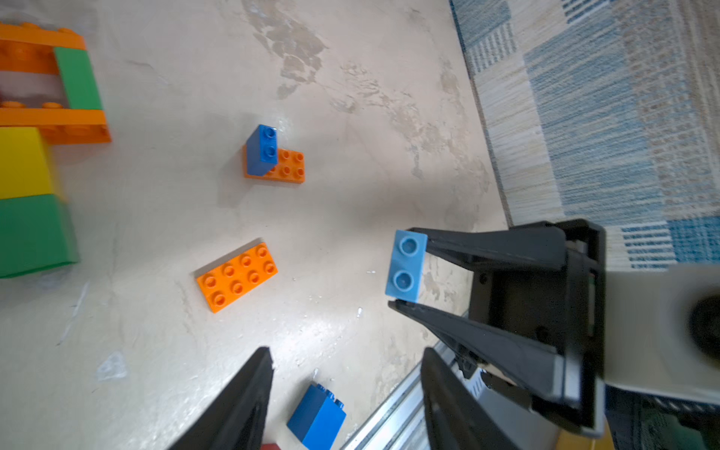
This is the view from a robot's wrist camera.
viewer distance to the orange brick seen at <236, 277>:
23cm
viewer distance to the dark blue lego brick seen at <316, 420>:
22cm
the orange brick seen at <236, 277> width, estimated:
3cm
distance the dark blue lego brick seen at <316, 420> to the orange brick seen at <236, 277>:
14cm
